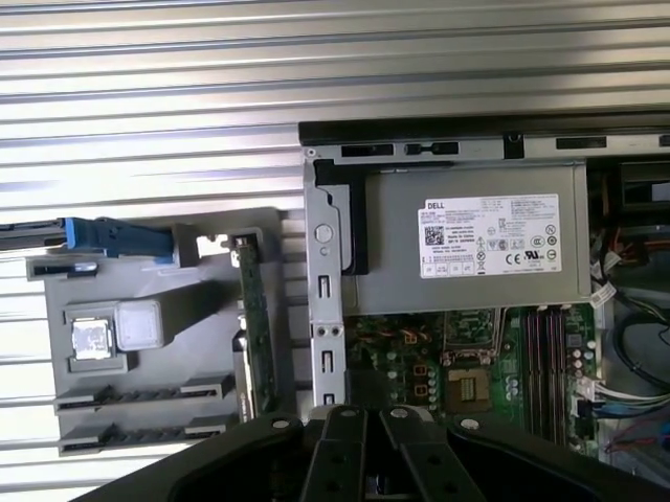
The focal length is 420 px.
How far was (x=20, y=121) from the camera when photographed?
1.234 feet

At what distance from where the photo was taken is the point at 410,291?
0.734 ft

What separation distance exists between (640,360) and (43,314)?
55.6 centimetres

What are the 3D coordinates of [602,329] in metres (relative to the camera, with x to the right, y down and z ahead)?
(0.246, 0.069, 0.378)

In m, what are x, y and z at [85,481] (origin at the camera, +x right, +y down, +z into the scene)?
(-0.233, 0.211, 0.380)

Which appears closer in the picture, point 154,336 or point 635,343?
point 154,336

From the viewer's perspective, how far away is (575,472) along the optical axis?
8.5cm

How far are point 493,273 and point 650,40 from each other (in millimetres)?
317

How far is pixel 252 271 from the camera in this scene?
1.051 feet

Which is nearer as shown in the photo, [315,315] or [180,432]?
[315,315]

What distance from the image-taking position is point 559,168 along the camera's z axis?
0.224 m

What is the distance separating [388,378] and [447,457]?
278mm

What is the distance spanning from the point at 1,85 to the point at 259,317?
323 millimetres

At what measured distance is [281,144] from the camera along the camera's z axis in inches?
14.83

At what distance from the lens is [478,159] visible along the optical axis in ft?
0.702

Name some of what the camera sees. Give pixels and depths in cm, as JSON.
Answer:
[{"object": "ram", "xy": [253, 335], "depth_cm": 30.9}]

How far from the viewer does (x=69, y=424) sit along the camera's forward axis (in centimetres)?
37.1

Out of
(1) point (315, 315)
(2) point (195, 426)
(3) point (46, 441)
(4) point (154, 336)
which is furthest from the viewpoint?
(3) point (46, 441)
